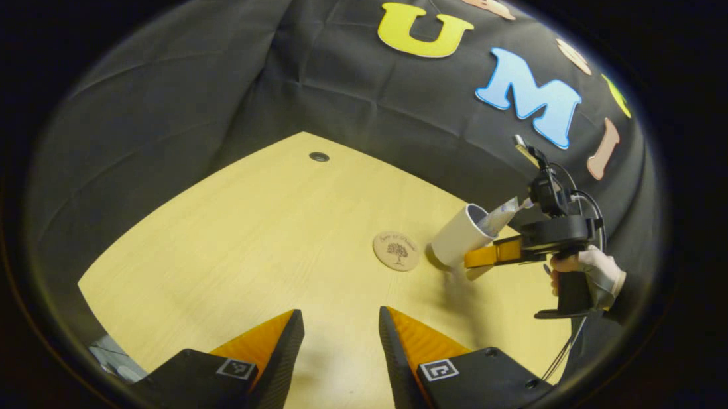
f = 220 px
Operator: Pick the nearer of the pale yellow wood-grain desktop near 239,240 and the tan coaster near 396,250.
Robot: the pale yellow wood-grain desktop
Operator: Report the point-to-point distance between the pale yellow wood-grain desktop near 239,240 and the spot at 380,371.
Robot: 11.3 inches
Operator: Looking at this photo, what's the depth of the spot at 272,346?
Robot: 3.2 inches
Operator: Which is further into the scene, the spot at 380,371 or the spot at 292,148?
Robot: the spot at 292,148
